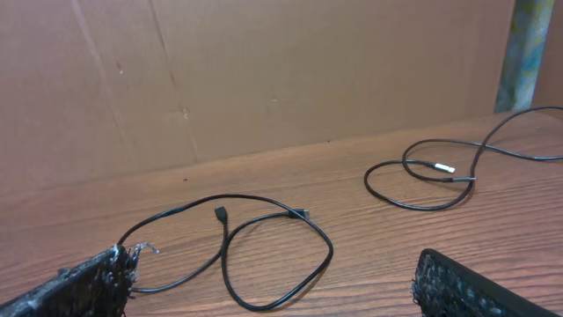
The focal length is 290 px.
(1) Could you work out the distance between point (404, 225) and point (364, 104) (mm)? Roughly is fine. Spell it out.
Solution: Three hundred seventeen millimetres
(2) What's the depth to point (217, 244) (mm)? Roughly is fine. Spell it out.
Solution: Three hundred eighty-seven millimetres
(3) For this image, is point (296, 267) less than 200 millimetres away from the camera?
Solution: No
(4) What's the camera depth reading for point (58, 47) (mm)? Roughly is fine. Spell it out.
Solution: Five hundred forty-five millimetres
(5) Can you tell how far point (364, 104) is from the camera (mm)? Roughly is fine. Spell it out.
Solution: Six hundred five millimetres
